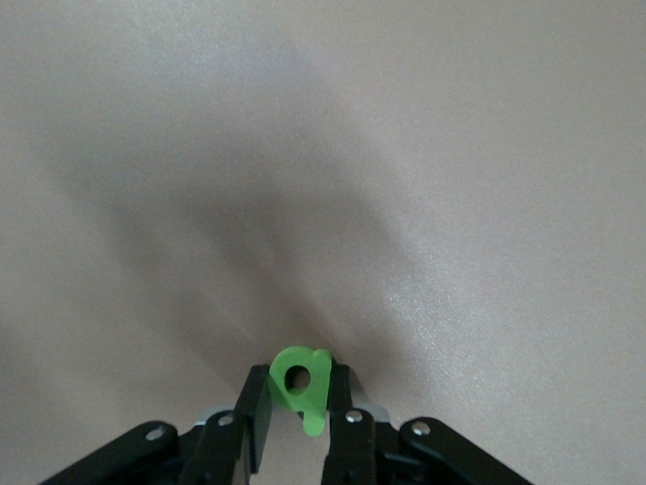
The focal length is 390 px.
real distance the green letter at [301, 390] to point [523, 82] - 148 mm
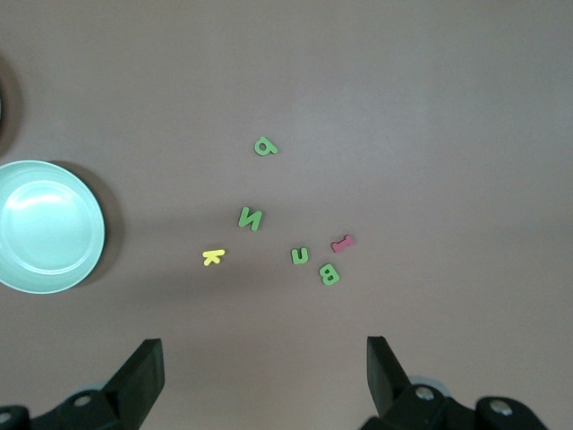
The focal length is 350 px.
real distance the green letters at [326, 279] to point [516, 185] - 327 mm
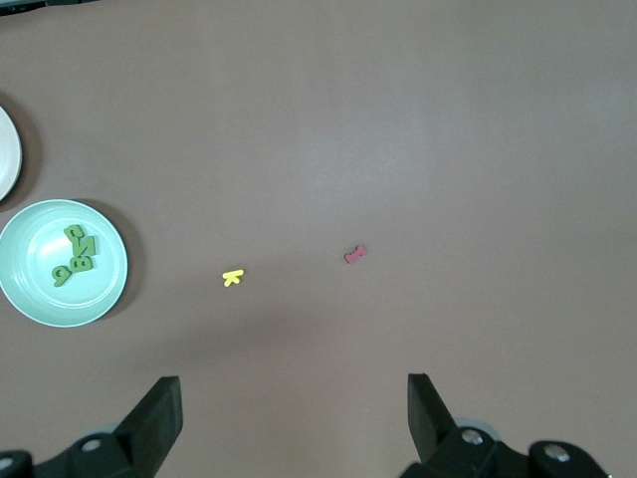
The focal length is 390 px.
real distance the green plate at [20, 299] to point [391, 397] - 615 mm
